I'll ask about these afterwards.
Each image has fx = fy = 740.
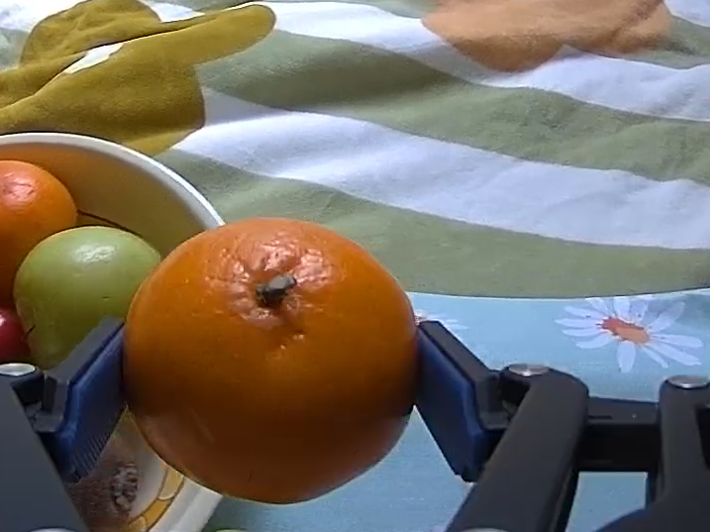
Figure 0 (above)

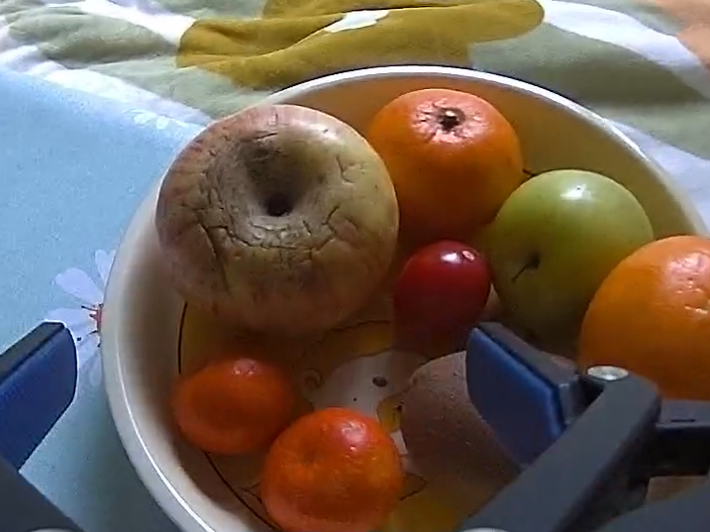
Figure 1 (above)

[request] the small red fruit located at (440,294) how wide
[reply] 1.2 inches.
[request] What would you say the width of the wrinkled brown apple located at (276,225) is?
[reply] 2.8 inches.
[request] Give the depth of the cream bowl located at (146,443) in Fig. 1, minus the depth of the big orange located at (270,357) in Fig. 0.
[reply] 3.1 inches.
